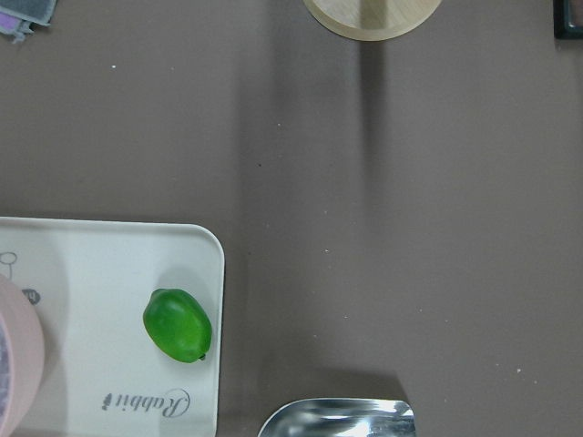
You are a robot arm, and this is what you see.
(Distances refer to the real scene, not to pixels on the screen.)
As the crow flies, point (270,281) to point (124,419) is 194mm.
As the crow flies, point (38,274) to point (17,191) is 89mm.
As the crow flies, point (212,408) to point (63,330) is 168mm.
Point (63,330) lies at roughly 418mm from the camera.
